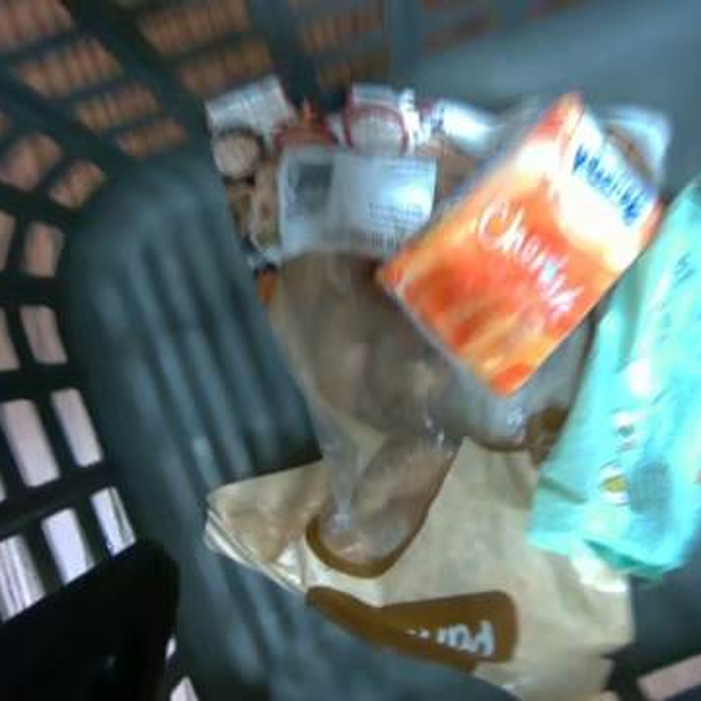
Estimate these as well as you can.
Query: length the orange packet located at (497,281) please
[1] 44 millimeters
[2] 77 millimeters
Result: 2
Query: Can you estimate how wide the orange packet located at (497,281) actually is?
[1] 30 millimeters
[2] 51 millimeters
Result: 2
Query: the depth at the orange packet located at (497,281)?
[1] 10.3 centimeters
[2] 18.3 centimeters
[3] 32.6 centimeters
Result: 2
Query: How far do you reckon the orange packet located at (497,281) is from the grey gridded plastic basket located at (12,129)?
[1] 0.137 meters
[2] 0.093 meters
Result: 1
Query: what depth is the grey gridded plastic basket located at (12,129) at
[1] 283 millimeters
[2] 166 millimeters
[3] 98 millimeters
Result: 2
